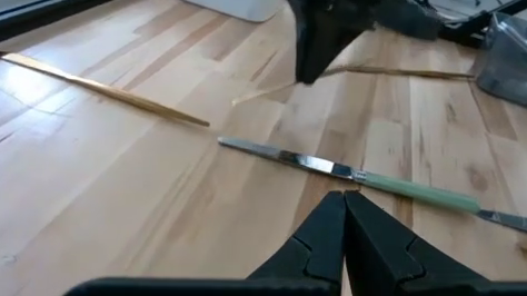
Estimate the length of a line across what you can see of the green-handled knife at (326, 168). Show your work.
True size ≈ 22.0 cm
Edge pixels: (219, 141), (479, 207)
Size in pixels = √((479 - 219)² + (207 - 141)²) = 268 px
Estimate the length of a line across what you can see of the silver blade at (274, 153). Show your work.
True size ≈ 11.6 cm
Edge pixels: (218, 139), (352, 173)
Size in pixels = √((352 - 218)² + (173 - 139)²) = 138 px
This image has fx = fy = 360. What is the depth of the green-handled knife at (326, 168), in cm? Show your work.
Distance = focal length × true size / size in pixels = 360 × 22.0 / 268 = 29.6 cm
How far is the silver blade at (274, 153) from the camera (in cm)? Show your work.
Distance = focal length × true size / size in pixels = 360 × 11.6 / 138 = 30.3 cm
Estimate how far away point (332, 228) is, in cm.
7.8
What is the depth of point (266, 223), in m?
0.247
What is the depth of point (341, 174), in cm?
30.0
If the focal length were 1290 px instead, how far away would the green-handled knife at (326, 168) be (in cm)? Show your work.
Distance = focal length × true size / size in pixels = 1290 × 22.0 / 268 = 105.9 cm
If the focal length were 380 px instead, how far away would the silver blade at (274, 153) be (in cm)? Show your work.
Distance = focal length × true size / size in pixels = 380 × 11.6 / 138 = 31.9 cm
